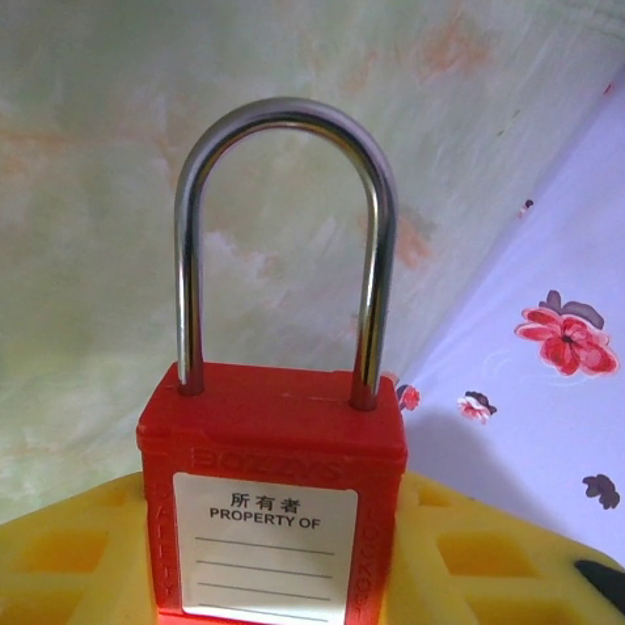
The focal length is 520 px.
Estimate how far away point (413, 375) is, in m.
0.70
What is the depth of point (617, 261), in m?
0.62
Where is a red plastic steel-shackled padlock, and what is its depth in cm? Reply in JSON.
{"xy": [271, 473], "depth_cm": 7.2}
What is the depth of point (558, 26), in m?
0.26
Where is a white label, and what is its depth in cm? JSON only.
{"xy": [266, 547], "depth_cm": 7.7}
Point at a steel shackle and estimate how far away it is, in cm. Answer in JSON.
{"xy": [304, 114], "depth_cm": 6.9}
